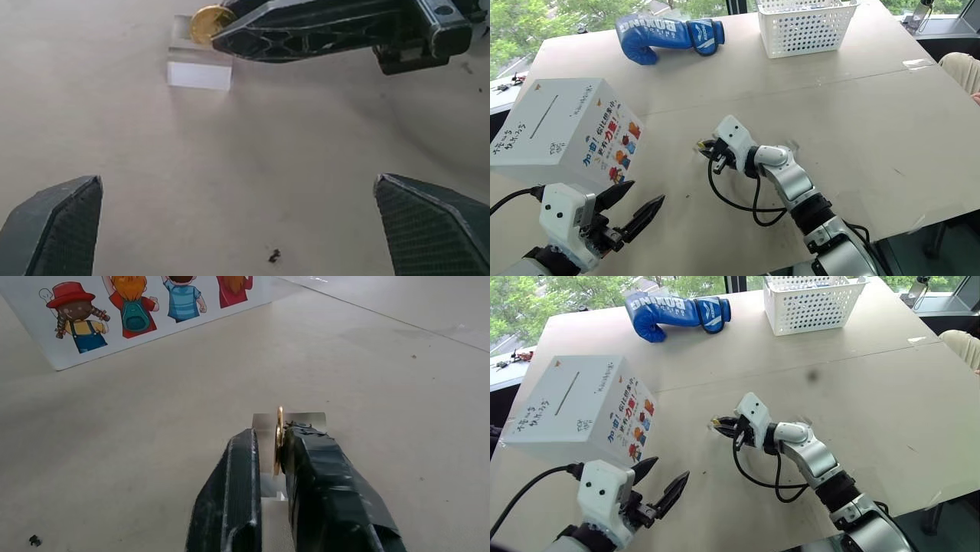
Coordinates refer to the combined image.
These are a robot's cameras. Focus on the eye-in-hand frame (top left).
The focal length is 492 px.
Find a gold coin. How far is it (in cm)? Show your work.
Pixel: (207, 24)
Edge pixels: (193, 40), (223, 6)
Span in the image = √((223 - 193)² + (40 - 6)²) = 45 px
Real span ≈ 1.9 cm
Distance = focal length · real span / span in the image = 492 · 1.9 / 45 = 20.8 cm
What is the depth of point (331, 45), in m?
0.19
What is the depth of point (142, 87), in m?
0.22
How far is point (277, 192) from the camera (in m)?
0.19
